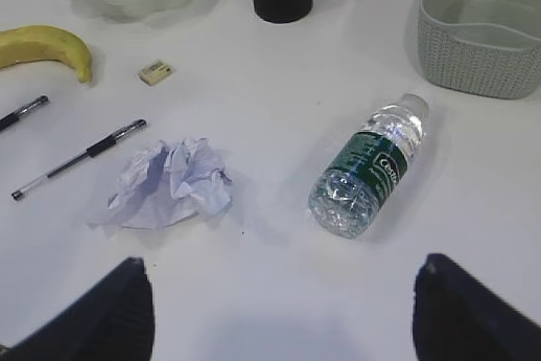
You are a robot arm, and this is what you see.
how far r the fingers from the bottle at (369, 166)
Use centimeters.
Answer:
My estimate: 32.8 centimeters.
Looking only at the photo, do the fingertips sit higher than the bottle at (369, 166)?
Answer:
No.
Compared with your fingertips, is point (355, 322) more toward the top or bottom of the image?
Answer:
Point (355, 322) is closer to the bottom edge than the fingertips.
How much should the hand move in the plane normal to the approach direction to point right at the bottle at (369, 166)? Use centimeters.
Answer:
Move the gripper 8.2 centimeters right and 11.3 centimeters down.
